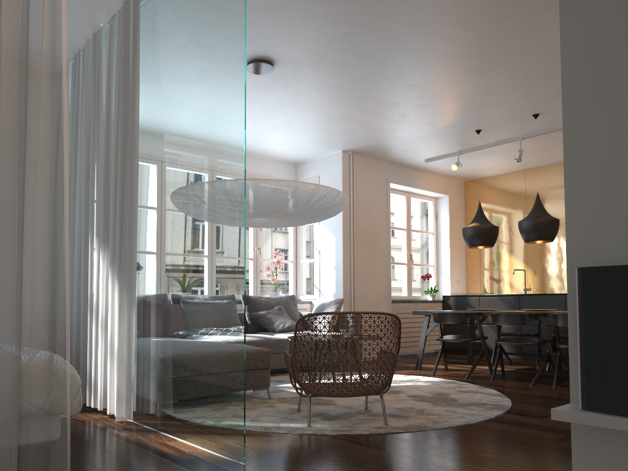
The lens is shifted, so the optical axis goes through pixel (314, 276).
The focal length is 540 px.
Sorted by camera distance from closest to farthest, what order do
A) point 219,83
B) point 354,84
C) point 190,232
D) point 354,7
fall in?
point 219,83 < point 190,232 < point 354,7 < point 354,84

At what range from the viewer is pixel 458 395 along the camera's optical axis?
174 inches

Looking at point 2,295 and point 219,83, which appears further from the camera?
point 219,83

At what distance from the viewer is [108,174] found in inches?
150

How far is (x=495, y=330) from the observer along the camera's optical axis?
7.76m

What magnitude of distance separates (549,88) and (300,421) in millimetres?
3919

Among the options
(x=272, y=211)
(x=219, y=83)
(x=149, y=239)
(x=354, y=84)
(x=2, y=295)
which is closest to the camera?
(x=2, y=295)

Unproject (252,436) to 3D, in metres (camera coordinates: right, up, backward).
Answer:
(-0.35, -0.92, -3.12)

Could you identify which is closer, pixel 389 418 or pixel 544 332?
pixel 389 418

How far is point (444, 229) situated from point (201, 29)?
20.9ft

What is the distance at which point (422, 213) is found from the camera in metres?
55.1

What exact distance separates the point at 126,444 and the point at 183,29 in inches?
94.1

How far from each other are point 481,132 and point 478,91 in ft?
4.31

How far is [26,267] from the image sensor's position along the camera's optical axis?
6.69 ft

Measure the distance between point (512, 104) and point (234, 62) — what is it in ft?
12.3

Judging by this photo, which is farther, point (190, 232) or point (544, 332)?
point (544, 332)

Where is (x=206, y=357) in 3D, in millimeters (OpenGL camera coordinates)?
(-570, -432, -2871)

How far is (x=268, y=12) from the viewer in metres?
3.77

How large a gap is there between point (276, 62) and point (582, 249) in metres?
4.49

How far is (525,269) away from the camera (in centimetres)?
818

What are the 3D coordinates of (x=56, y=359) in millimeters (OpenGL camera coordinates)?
(-980, -317, -2062)

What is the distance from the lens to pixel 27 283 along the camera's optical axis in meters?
2.04

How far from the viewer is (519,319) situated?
503 cm
